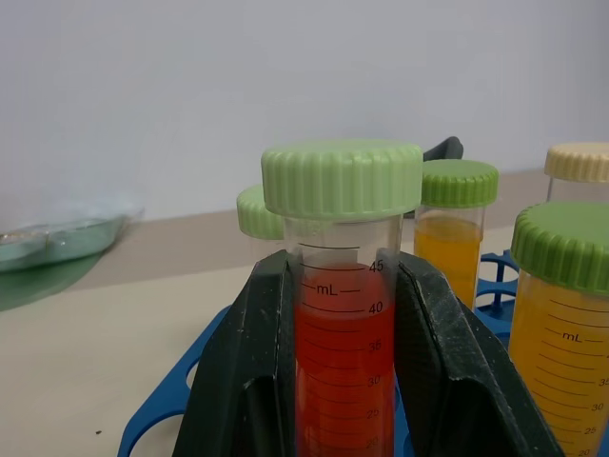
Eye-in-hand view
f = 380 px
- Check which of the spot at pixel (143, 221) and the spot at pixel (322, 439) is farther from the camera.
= spot at pixel (143, 221)
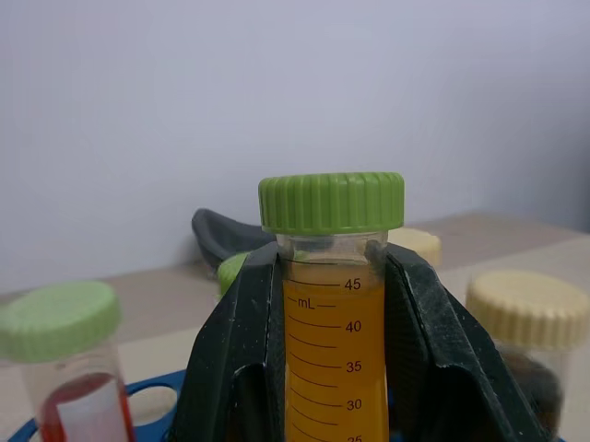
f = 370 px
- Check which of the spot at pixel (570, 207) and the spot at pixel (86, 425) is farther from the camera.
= spot at pixel (570, 207)
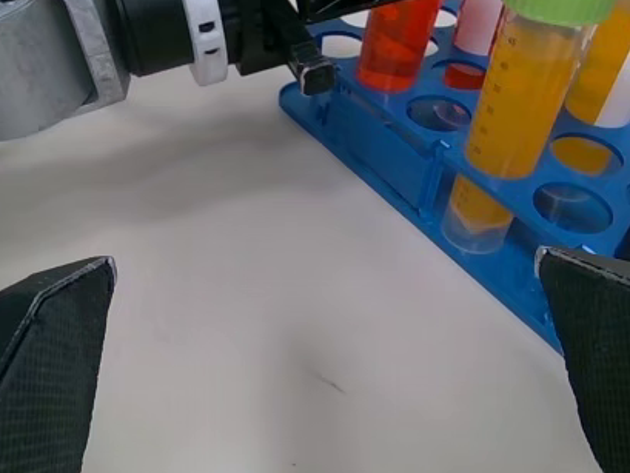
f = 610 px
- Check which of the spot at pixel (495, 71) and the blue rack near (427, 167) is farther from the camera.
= blue rack near (427, 167)
